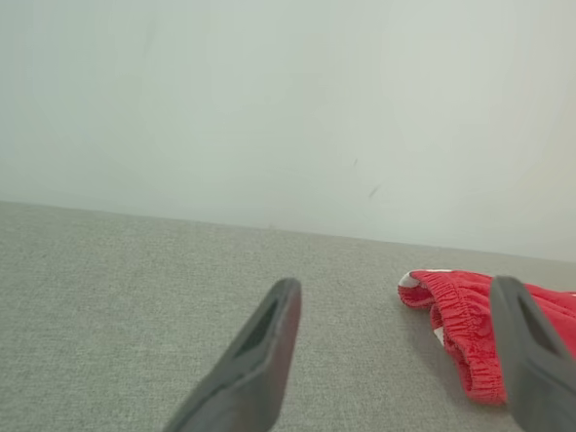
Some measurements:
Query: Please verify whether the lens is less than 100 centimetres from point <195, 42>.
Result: Yes
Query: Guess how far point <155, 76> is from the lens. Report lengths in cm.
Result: Around 54.7 centimetres
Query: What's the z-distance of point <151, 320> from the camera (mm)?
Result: Around 293 millimetres
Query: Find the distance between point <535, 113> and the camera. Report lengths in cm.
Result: Around 60.1 centimetres
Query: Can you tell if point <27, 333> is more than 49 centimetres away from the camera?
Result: No
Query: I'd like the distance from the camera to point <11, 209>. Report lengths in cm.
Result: Around 40.8 centimetres
